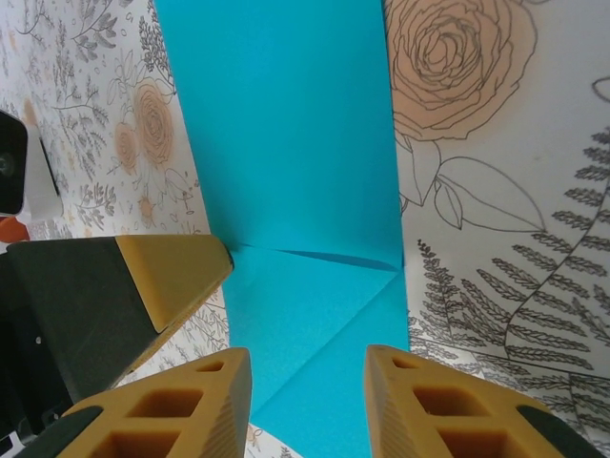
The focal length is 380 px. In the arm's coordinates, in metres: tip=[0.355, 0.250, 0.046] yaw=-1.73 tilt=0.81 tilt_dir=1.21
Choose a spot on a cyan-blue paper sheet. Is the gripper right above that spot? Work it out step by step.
Cyan-blue paper sheet: at (282, 81)
Where the gripper would land: (380, 319)
Offset right in the picture ≈ -0.041 m
Offset up in the picture ≈ 0.069 m
Picture right, in the arm's axes = (cos(yaw), sin(yaw)) = (cos(-1.73), sin(-1.73)) = (-0.159, -0.987)
Picture up, in the arm's axes = (-sin(yaw), cos(yaw)) = (0.987, -0.159)
Move = offset right × picture right + offset up × picture up = -0.041 × (-0.159, -0.987) + 0.069 × (0.987, -0.159) = (0.075, 0.029) m
Target = tip + move = (0.355, 0.250) + (0.075, 0.029) = (0.430, 0.279) m
Length of the move = √(0.075² + 0.029²) = 0.080 m
Lined up (within 0.02 m)? 0.080 ≥ 0.02, so no
